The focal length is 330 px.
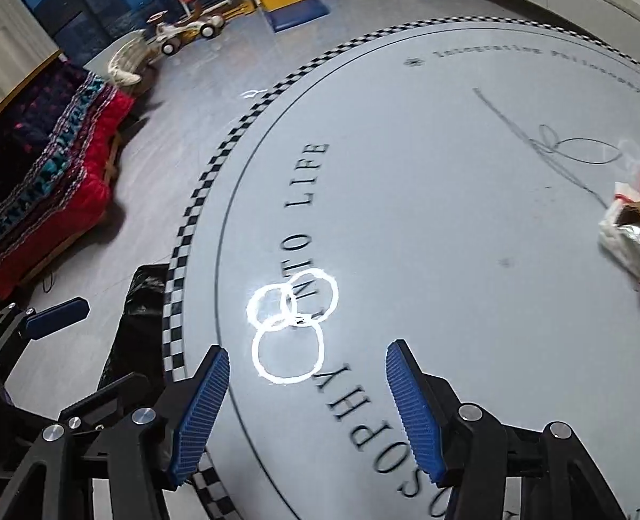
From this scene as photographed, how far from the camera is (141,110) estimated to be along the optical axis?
164.0 centimetres

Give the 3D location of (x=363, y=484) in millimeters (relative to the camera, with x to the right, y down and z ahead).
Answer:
(27, 130, 158)

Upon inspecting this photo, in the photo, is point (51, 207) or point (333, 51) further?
point (51, 207)

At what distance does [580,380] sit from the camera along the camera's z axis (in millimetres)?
147

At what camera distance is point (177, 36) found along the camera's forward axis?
204.6 centimetres

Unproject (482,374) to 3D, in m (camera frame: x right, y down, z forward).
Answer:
(0.098, 0.068, 0.172)

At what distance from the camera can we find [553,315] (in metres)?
0.173

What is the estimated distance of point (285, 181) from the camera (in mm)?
296

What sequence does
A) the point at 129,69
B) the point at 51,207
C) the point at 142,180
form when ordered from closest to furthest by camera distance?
1. the point at 51,207
2. the point at 142,180
3. the point at 129,69

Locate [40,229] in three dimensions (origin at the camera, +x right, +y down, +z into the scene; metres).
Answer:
(-1.069, -0.126, 0.916)

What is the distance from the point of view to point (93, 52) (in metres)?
2.405

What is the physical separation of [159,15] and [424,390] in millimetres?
2914

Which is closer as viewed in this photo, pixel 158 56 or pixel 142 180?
pixel 142 180

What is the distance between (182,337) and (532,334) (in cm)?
25.6

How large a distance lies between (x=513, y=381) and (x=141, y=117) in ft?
6.683

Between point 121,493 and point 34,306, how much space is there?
1.601 m

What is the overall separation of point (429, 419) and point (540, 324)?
0.151 m

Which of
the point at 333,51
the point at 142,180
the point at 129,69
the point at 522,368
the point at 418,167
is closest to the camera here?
the point at 522,368

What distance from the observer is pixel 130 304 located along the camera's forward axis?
57.0 centimetres

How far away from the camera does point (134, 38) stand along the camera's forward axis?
1598mm

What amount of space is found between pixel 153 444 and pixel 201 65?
7.190 ft

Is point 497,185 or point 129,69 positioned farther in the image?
point 129,69

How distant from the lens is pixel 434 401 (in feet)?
0.264
